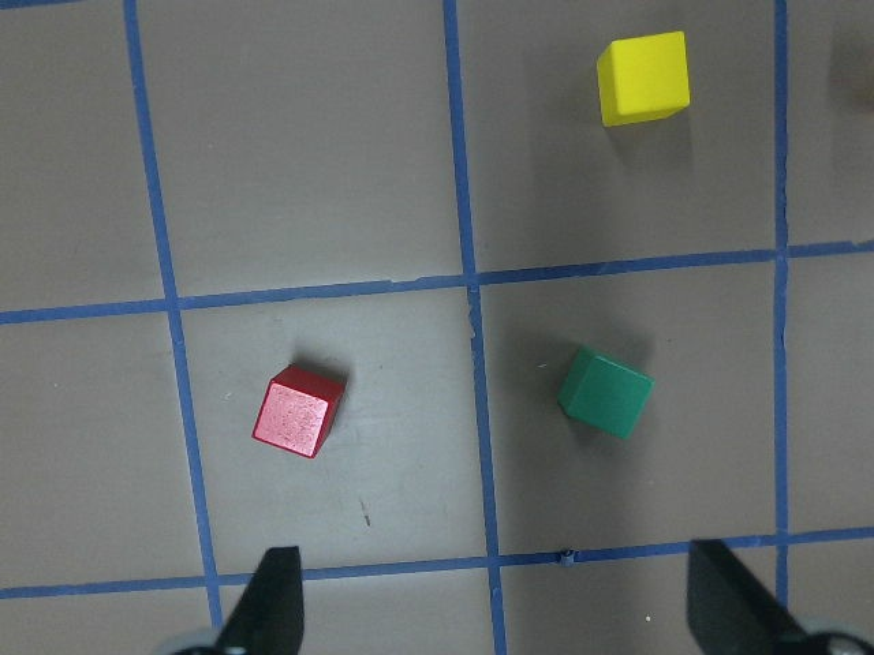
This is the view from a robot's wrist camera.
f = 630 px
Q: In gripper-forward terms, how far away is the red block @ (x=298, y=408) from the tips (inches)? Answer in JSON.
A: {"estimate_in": 11.9}
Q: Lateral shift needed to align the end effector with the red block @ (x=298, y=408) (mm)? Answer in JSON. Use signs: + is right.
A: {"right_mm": -119}
